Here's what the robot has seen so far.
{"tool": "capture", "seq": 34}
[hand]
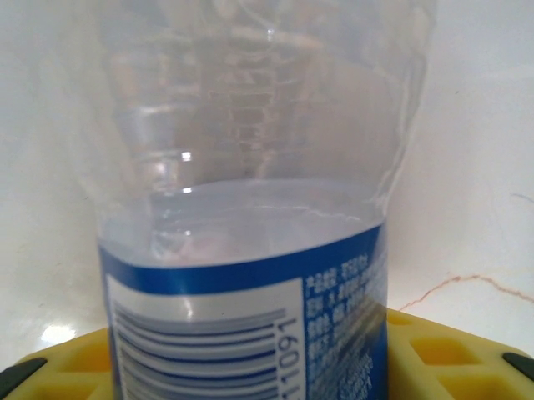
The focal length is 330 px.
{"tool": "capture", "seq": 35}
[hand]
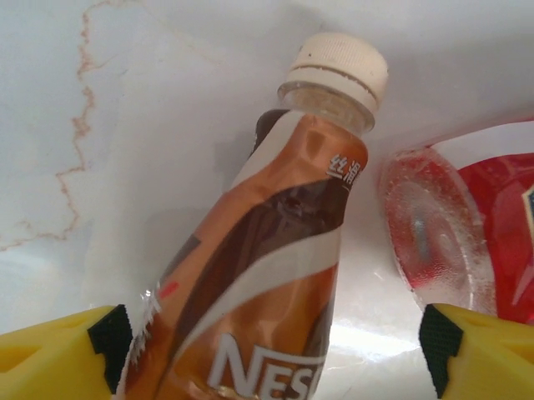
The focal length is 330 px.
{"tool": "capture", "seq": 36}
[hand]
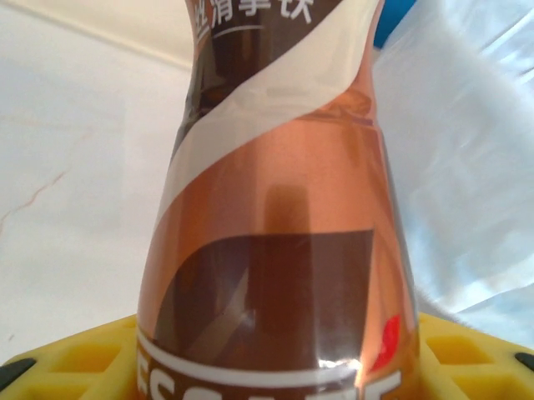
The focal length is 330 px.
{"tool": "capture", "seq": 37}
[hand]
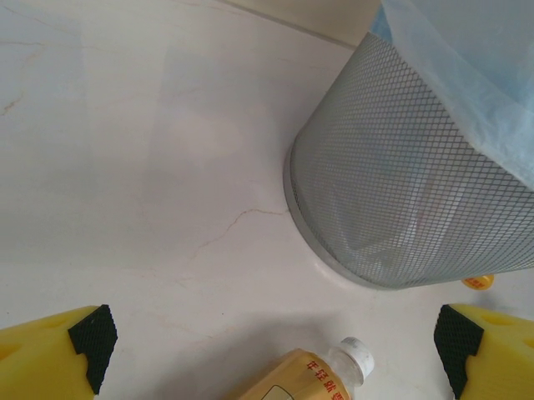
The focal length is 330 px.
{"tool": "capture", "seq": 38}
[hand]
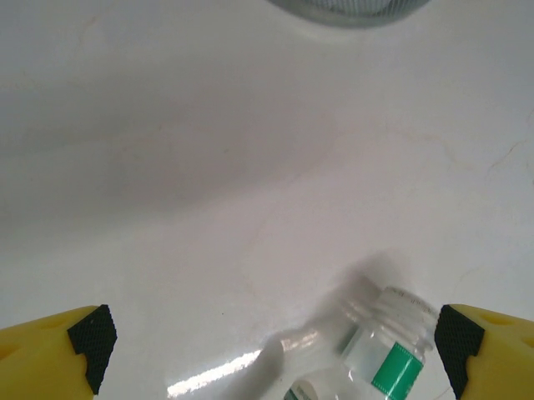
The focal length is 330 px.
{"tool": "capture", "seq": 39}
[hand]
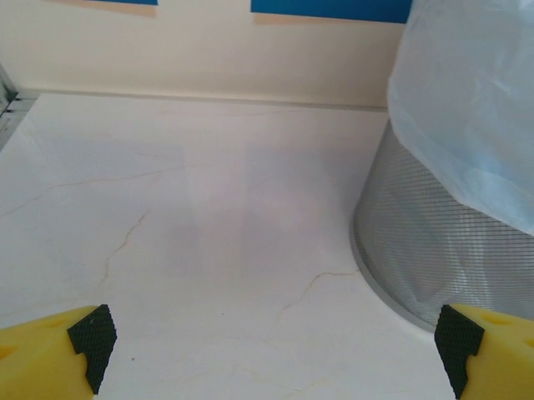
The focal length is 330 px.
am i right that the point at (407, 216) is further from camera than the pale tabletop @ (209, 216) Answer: no
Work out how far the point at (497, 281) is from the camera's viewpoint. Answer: 9.0 inches
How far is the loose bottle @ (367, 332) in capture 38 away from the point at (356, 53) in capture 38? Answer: 7.3 inches
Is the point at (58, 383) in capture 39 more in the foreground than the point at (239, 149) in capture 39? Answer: yes
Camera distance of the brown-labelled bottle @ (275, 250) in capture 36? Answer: 2.1 inches
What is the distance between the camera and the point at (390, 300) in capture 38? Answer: 8.0 inches
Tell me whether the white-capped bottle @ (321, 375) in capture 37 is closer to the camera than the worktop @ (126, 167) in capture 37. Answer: yes
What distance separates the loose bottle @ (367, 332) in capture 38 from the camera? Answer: 7.9 inches
